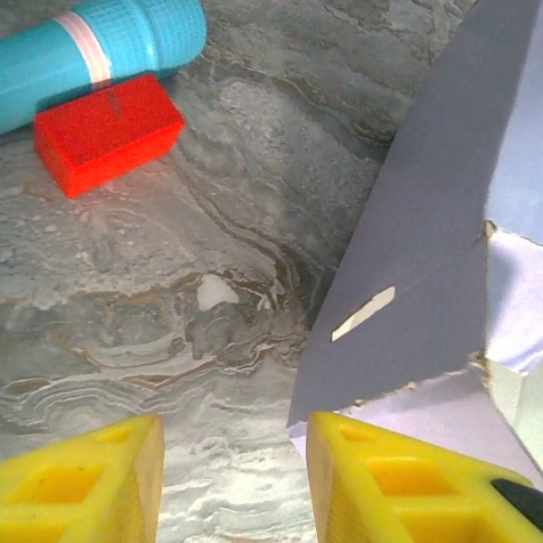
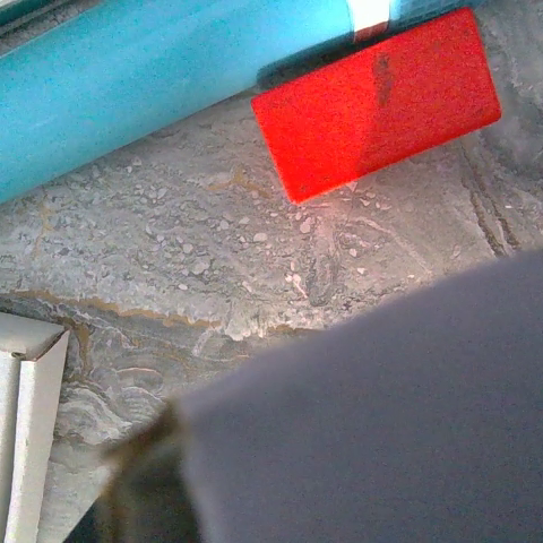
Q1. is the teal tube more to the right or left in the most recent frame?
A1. Left

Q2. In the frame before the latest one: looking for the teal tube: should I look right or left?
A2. Left

